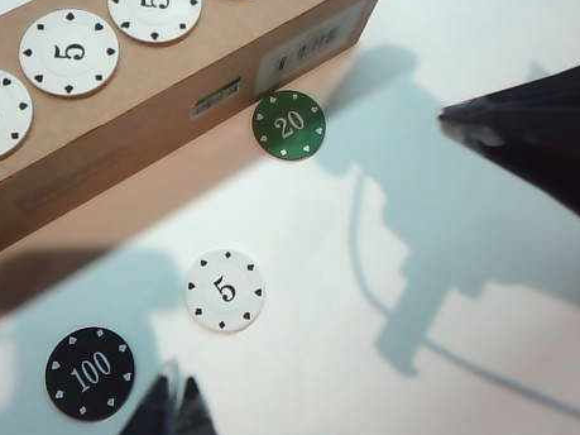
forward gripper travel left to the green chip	8 inches
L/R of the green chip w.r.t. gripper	Right
